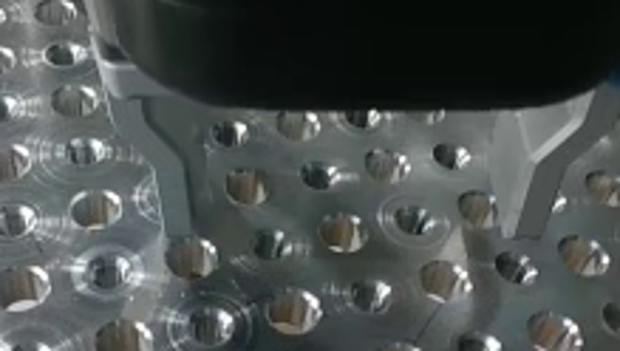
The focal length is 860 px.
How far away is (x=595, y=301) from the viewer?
0.507ft

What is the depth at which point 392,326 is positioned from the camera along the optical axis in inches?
5.71

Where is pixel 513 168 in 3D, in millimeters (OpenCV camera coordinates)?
(36, -1, 154)

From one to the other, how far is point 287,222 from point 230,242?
1.1cm

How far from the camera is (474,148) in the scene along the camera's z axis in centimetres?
17.6

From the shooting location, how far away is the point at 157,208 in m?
0.155

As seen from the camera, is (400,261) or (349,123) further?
(349,123)

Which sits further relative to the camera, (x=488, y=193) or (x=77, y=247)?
(x=488, y=193)

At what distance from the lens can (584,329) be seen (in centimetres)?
15.0

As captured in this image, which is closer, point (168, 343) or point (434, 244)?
point (168, 343)

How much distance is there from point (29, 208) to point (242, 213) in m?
0.038

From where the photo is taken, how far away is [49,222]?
5.89 inches

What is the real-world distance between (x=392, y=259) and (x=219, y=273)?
0.102 ft

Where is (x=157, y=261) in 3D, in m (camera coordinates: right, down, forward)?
(-0.026, 0.015, 0.147)

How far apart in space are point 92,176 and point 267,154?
0.034 meters

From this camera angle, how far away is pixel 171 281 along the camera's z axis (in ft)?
0.475

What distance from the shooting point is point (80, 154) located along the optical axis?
0.528 feet

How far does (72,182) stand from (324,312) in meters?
0.052

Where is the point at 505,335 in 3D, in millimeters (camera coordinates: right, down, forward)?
(33, 27, 147)

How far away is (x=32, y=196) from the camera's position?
0.501 feet
